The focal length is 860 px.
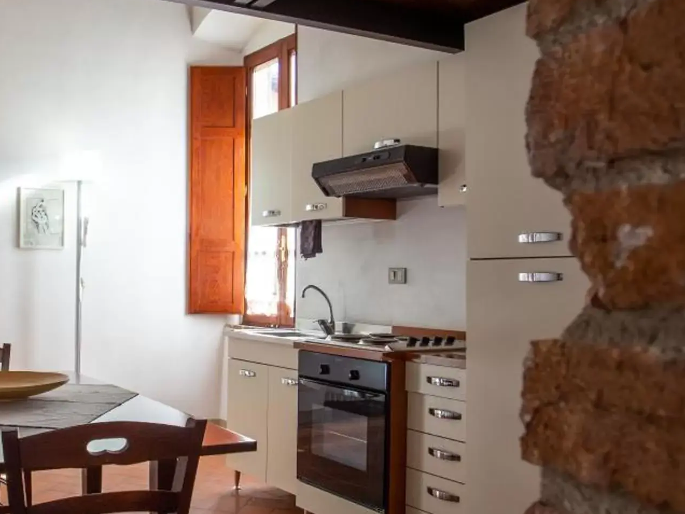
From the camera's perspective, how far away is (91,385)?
325cm

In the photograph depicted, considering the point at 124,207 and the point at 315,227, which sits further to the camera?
the point at 124,207

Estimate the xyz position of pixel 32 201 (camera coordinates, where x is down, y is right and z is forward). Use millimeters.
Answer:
(-391, -2153, 5711)

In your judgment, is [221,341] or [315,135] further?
[221,341]

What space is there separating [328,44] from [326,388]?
2.30 metres

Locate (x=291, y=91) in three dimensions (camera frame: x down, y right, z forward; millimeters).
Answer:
(-1163, -382, 6148)

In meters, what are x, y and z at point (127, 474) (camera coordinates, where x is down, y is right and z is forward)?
(1.32, -1.29, 5.01)

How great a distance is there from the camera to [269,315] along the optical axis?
20.8 feet

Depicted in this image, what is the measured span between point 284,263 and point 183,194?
3.10 feet

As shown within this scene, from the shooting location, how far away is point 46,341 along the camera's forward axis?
5.74 meters

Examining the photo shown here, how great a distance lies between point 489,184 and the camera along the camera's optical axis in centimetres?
330

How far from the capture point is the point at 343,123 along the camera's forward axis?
14.9 ft

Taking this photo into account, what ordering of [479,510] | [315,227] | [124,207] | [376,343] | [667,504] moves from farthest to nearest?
1. [124,207]
2. [315,227]
3. [376,343]
4. [479,510]
5. [667,504]

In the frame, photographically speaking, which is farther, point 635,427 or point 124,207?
point 124,207

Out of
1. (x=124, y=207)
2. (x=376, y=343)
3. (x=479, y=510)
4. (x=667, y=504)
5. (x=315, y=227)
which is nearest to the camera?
(x=667, y=504)

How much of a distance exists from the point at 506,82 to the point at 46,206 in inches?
143

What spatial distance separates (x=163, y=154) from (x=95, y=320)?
134 cm

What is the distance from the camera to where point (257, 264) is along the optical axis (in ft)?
21.4

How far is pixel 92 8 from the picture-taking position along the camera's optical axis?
6.03m

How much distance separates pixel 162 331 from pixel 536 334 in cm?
379

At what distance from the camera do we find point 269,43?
630cm

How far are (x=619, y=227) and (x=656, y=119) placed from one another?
0.22 feet

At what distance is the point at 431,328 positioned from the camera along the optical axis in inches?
180
